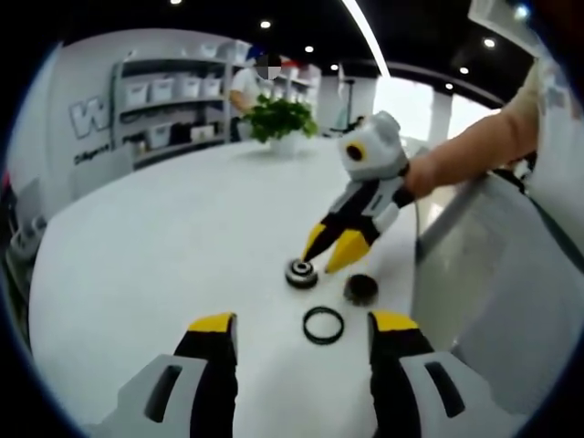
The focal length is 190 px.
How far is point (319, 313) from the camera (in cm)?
20.5
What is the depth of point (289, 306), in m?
0.213
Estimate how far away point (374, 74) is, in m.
3.592
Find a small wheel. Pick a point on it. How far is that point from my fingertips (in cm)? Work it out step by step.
Where the fingertips would meet: pixel (303, 315), depth ≈ 11.6 cm
Small wheel: pixel (301, 274), depth ≈ 23.2 cm
Forward = object depth − fingertip depth = 23.2 − 11.6 = 11.6 cm
Right of the fingertips ≈ 0.0 cm
Down from the fingertips ≈ 0.3 cm
Straight-line distance = √(forward² + right² + down²) = √(11.6² + 0.0² + 0.3²) = 11.6 cm
